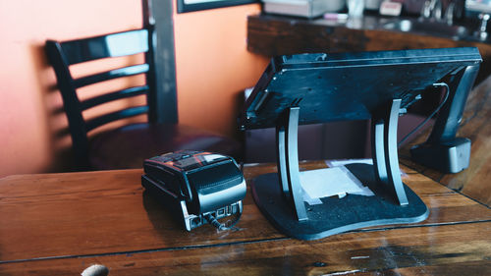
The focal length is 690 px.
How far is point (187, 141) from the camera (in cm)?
162.0
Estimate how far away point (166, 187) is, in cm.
98.5
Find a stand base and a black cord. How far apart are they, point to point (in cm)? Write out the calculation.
Stand base: at (336, 207), depth ≈ 100.7 cm
Black cord: at (431, 115), depth ≈ 110.2 cm
Difference across the image ≈ 21.4 cm
Depth difference = 110.2 - 100.7 = 9.5 cm
Distance = sqrt(difference across the image^2 + depth difference^2) = sqrt(21.4^2 + 9.5^2) = 23.4 cm
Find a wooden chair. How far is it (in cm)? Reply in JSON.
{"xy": [128, 135], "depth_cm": 164.3}
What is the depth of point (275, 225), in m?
0.971
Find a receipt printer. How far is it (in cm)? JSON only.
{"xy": [195, 186], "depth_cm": 93.3}
